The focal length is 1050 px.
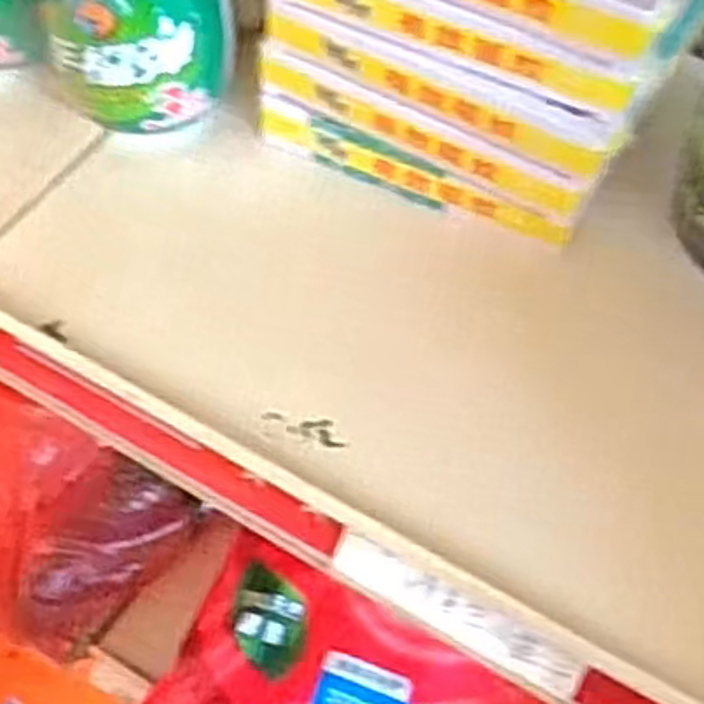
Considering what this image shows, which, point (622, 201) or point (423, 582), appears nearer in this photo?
point (423, 582)

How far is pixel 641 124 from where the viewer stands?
1.381 ft

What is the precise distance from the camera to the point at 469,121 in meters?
0.381

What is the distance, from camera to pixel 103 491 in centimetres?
70.4

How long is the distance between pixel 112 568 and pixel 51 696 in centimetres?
39.9

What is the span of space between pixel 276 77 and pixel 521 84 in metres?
0.114

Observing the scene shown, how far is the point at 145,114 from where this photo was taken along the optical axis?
16.86 inches

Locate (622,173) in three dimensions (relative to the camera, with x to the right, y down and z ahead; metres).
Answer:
(0.111, -0.074, 0.430)

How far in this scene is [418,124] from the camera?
0.398m

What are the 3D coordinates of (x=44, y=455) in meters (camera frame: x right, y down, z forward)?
(-0.201, 0.067, 0.686)

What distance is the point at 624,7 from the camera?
12.65 inches

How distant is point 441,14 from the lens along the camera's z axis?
356mm

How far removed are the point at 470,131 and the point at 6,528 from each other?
464 millimetres

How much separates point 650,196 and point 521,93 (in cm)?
9.7

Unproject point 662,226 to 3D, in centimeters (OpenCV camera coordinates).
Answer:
(12.9, -5.3, 43.6)

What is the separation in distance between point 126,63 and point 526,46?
0.160 metres

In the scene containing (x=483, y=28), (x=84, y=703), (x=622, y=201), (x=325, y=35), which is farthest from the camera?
(x=84, y=703)

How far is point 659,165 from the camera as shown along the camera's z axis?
42.5 centimetres

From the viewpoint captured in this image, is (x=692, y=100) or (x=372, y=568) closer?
(x=372, y=568)

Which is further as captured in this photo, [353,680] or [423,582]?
[353,680]

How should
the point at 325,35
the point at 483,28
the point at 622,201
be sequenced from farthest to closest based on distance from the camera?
the point at 622,201
the point at 325,35
the point at 483,28

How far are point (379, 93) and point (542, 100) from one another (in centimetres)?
6.8

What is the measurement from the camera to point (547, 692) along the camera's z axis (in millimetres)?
349
